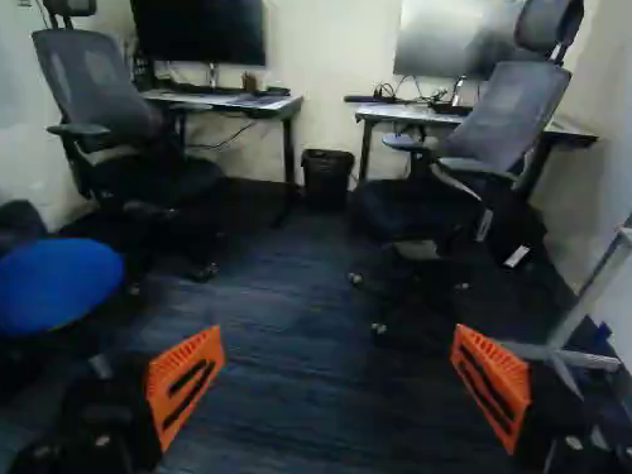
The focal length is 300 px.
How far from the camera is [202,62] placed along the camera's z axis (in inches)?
82.66

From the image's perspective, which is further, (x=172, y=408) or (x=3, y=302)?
(x=3, y=302)

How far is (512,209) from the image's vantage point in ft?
6.232

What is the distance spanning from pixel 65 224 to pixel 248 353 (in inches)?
61.70

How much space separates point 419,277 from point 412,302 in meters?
0.156

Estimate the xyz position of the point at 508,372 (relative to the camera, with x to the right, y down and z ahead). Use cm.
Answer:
(8.3, 5.8, 12.1)

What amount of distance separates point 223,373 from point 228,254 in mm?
815

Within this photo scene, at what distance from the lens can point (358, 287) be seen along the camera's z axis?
1.567 m

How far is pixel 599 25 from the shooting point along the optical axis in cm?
159.7

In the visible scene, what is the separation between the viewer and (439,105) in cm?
194.9

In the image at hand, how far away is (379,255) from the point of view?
5.988 ft

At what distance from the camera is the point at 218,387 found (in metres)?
1.077

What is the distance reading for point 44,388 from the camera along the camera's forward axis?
40.16 inches

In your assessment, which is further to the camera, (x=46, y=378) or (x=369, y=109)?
(x=369, y=109)

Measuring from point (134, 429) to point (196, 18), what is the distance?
235.2 centimetres

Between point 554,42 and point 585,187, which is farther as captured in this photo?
point 585,187

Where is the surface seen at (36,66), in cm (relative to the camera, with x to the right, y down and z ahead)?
(-143.2, -86.8, 166.9)

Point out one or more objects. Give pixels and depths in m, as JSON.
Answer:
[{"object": "waste bin", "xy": [328, 177], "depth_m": 2.223}]
